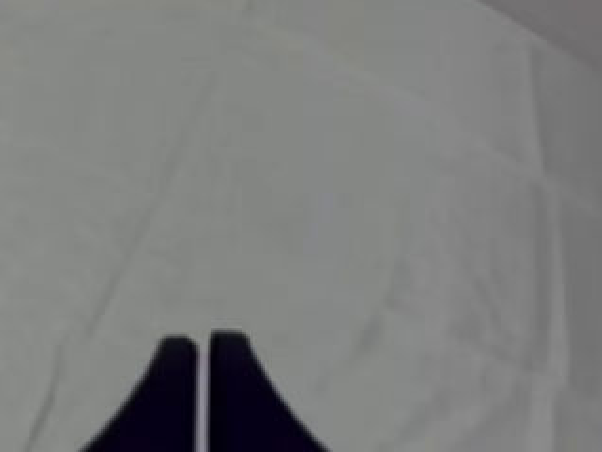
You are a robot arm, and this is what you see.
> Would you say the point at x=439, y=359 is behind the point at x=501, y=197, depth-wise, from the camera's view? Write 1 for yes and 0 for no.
0
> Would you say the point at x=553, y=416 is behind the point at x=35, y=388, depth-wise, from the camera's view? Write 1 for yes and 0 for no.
1
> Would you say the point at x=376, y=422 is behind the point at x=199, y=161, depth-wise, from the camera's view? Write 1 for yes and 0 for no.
0
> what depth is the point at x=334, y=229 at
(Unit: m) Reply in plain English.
Somewhere near 0.369 m.
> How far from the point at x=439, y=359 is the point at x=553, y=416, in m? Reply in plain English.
About 0.065 m, straight-line.
